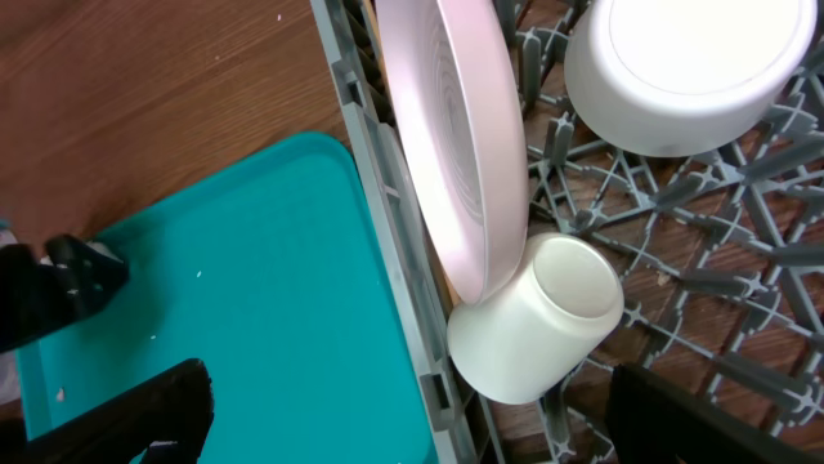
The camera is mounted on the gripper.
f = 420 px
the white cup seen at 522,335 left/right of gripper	Right.
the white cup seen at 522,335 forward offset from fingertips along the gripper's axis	86 millimetres.
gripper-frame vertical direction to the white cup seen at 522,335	Down.
